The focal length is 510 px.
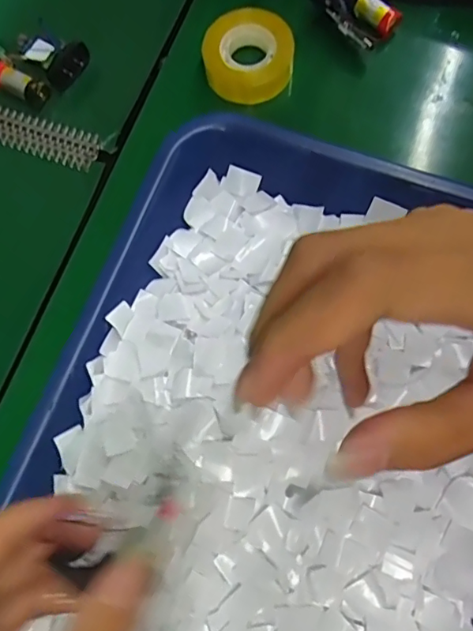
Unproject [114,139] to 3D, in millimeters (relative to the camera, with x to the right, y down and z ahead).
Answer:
(-79, -113, 331)

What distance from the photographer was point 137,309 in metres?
0.284

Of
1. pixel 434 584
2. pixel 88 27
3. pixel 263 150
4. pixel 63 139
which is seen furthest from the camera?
pixel 88 27

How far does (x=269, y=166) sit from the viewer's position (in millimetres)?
300

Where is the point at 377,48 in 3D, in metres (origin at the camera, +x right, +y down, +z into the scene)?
(0.094, -0.177, 0.338)

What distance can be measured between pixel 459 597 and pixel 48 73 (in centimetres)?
37.9

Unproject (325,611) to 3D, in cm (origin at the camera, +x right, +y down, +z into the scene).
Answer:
(4.3, 14.3, 24.9)

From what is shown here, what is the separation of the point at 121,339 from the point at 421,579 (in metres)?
0.190

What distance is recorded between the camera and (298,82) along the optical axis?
356 mm

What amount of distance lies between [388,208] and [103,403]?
0.188 m

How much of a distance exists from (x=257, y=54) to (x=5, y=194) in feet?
0.628

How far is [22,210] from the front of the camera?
34.3 cm

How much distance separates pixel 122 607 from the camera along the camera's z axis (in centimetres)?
15.5

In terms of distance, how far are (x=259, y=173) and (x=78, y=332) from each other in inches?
5.45

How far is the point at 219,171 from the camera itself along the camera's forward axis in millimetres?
309

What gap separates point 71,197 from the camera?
1.100ft

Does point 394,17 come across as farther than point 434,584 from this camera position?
Yes

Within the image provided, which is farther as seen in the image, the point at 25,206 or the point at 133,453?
the point at 25,206

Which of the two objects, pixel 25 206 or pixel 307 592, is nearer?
pixel 307 592

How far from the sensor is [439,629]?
0.788 ft

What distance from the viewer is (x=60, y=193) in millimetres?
336

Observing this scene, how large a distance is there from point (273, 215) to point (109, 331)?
0.115 meters

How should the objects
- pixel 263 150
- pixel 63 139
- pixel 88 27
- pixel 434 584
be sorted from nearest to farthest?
pixel 434 584 < pixel 263 150 < pixel 63 139 < pixel 88 27
